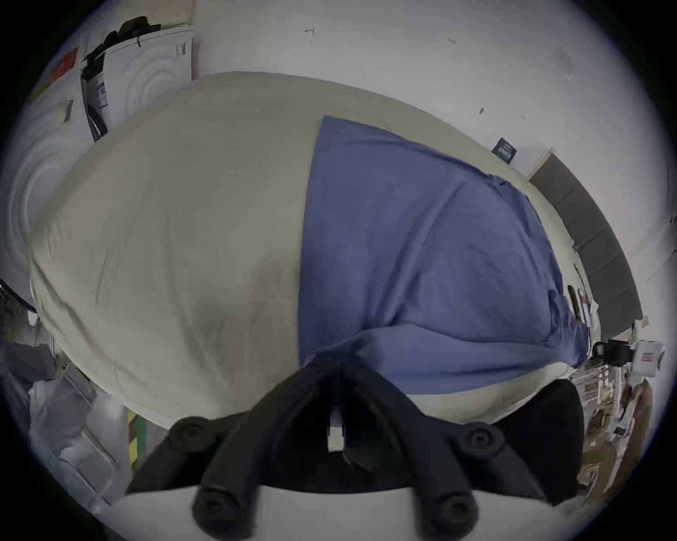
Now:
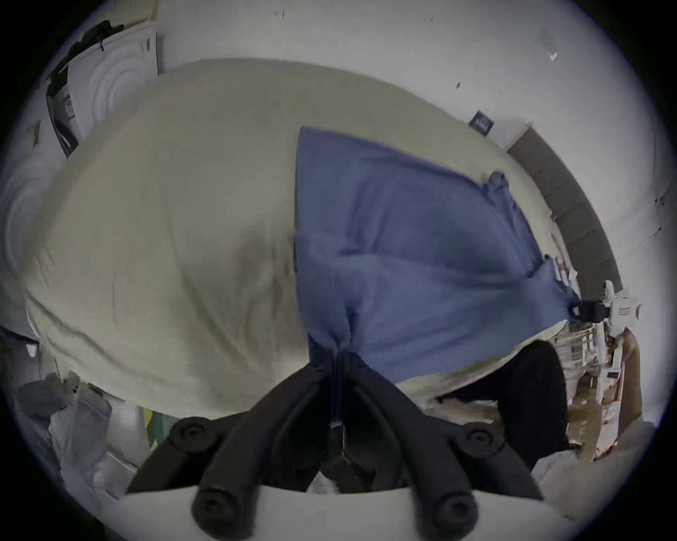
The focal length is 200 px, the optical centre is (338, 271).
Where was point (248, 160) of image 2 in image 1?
[260, 164]
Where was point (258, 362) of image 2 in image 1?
[231, 376]
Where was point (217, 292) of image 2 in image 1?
[201, 291]
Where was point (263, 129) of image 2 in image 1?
[280, 137]
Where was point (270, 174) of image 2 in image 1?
[280, 178]
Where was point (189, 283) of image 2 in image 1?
[175, 277]
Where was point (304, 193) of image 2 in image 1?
[313, 199]
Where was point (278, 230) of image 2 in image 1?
[278, 234]
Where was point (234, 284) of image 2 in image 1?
[220, 285]
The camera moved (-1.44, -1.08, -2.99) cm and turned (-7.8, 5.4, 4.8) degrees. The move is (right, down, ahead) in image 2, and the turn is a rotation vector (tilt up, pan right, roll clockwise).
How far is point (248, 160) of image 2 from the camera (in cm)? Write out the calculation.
Same point in image 1: (260, 164)
Lens distortion: too large to triangulate
Depth by eye ≈ 22.2 cm
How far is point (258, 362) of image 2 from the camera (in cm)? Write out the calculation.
Same point in image 1: (231, 376)
Lens distortion: too large to triangulate
Depth by eye ≈ 15.0 cm
